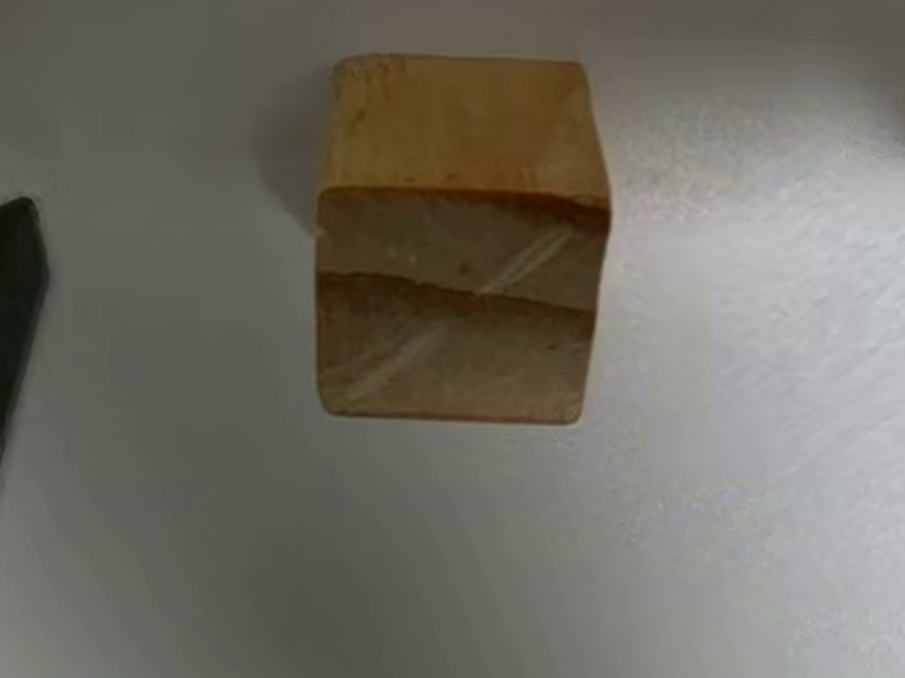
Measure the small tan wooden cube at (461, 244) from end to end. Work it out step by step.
True size ≈ 3.3 cm
Endpoints: (456, 417), (468, 58)
Apparent size = sqrt((468 - 456)^2 + (417 - 58)^2) = 359 px
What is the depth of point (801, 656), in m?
0.184
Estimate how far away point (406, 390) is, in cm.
11.5
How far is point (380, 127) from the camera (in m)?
0.112
